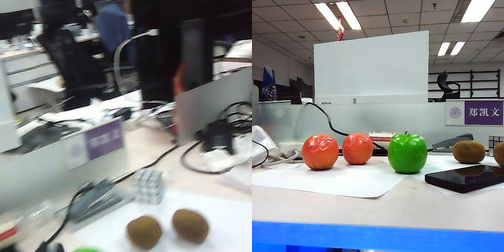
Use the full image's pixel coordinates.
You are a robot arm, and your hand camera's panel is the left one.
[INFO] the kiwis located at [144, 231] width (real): 6 cm
